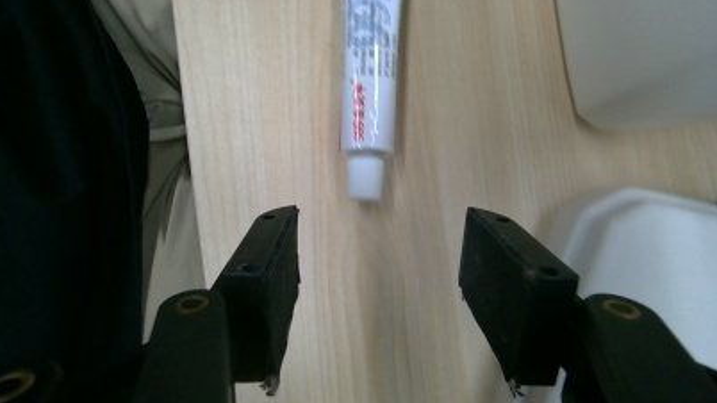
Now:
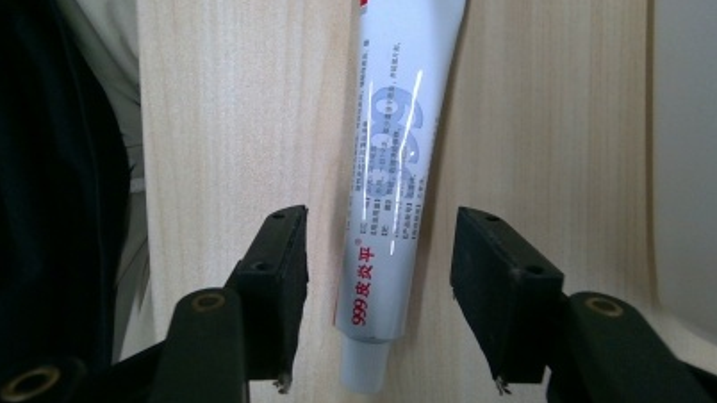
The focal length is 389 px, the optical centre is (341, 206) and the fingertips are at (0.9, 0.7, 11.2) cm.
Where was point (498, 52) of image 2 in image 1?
out of view
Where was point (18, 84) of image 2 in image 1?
[55, 41]
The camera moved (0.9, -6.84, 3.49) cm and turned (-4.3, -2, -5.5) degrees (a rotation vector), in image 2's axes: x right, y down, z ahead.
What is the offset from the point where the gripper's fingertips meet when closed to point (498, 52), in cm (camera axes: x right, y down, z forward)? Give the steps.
Match in image 1: out of view, so can't triangulate
Depth ≈ 12.2 cm
Right of the camera = (x - centre x) × depth / focal length = (498 - 341) × 12.2 / 389 = 4.9 cm
Down from the camera = (y - centre y) × depth / focal length = (52 - 206) × 12.2 / 389 = -4.8 cm
From the fingertips = (right, down, depth) - fingertips = (4.9, -4.8, 12.2) - (0.9, 0.7, 11.2) = (4.0, -5.5, 1.0) cm
Between the fingers? no
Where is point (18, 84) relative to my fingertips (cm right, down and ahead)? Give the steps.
Match in image 1: (55, 41)
Lens distortion: small
Without the rotation = (55, 41) rotated by (4.3, 2, 5.5) degrees = (84, -17)
Shift in y = -17 - 84 = -101 px
Pixels from centre = -17 - 206 = -223 px
Depth = (focal length × move down - pixels from centre × move ahead) / shift = (389 × (-6.84) - (-223) × 3.49) / (-101) = (-2660.76 - (-778.27)) / (-101) = -1882.49 / (-101) = 18.6 cm
Right of the camera ≈ -15.6 cm
Down from the camera ≈ -5.9 cm
From the fingertips = (right, down, depth) - fingertips = (-15.6, -5.9, 18.6) - (0.9, 0.7, 11.2) = (-16.5, -6.6, 7.4) cm
Between the fingers? no
